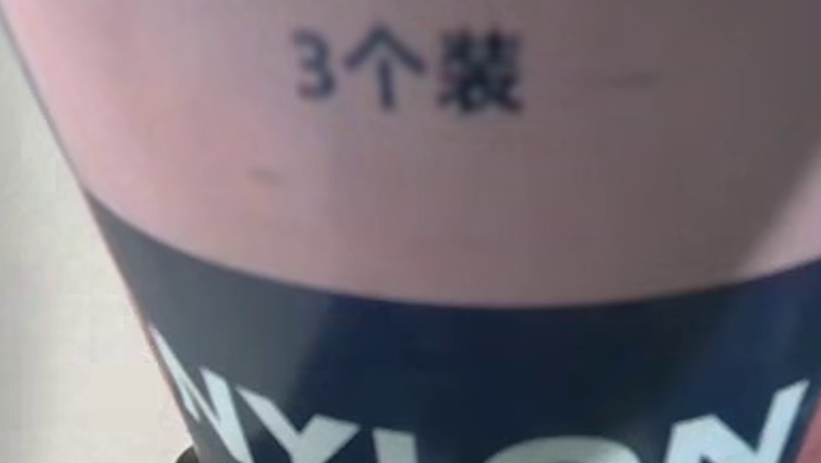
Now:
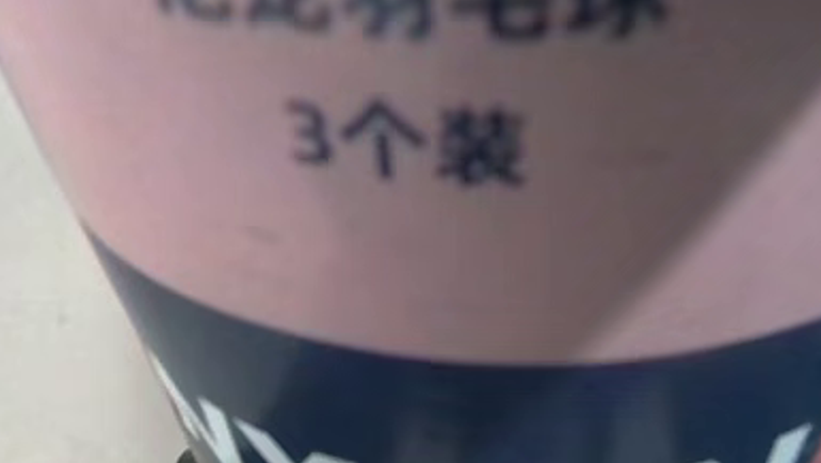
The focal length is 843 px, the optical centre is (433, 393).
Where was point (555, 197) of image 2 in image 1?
moved
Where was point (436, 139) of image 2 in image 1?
moved
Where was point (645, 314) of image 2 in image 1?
moved
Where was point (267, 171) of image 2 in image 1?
moved
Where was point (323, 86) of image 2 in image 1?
moved
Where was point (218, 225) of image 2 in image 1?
moved
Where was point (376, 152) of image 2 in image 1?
moved
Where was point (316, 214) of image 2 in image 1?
moved
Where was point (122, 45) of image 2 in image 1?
moved
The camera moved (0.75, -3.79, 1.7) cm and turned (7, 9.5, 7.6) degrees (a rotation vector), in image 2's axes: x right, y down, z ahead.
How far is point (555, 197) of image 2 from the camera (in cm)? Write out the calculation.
In image 1: it moved, so can't triangulate
Depth by eye ≈ 3.8 cm
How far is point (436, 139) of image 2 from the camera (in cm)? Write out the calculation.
In image 1: it moved, so can't triangulate
Depth by eye ≈ 3.7 cm
